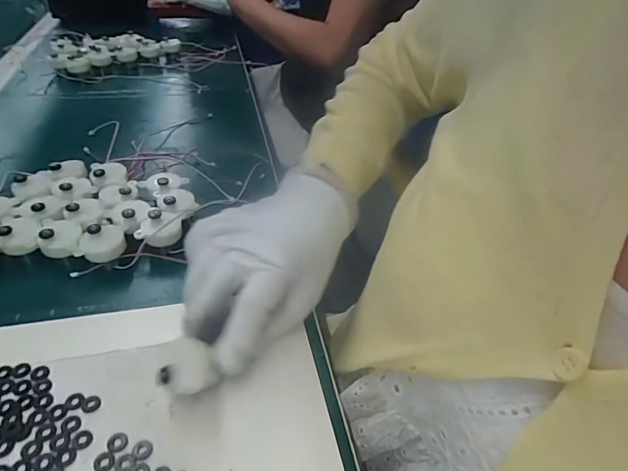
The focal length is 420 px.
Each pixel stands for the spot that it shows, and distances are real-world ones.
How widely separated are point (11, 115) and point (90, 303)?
33.4 centimetres

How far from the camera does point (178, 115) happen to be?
21.38 inches

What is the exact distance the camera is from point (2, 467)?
0.724ft

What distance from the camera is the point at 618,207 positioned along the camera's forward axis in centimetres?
16.0

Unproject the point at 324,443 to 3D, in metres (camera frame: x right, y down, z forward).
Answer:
(0.006, 0.122, 0.246)

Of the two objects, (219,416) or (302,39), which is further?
(302,39)

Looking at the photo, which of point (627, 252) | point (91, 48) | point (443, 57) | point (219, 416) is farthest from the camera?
point (91, 48)

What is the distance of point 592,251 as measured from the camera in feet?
0.543

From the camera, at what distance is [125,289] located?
32.7 cm

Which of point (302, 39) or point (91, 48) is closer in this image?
point (91, 48)

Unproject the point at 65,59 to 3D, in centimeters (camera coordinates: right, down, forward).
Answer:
(-35.3, -25.1, 59.1)

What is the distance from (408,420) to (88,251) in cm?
25.8

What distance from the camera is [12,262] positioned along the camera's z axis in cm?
32.8

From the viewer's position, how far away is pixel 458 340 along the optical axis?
0.202 metres

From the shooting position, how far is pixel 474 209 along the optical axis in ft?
0.666

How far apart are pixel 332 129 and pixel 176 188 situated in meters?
0.152

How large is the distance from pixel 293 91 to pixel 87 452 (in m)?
0.762

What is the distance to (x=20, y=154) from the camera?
1.470ft

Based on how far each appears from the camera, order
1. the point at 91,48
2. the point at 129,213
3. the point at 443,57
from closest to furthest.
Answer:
the point at 443,57
the point at 129,213
the point at 91,48

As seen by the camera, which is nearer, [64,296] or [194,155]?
[64,296]

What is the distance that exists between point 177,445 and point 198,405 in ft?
0.080

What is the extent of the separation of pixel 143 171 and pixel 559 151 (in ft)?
1.263

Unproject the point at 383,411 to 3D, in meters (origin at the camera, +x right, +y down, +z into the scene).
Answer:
(0.043, 0.109, 0.259)
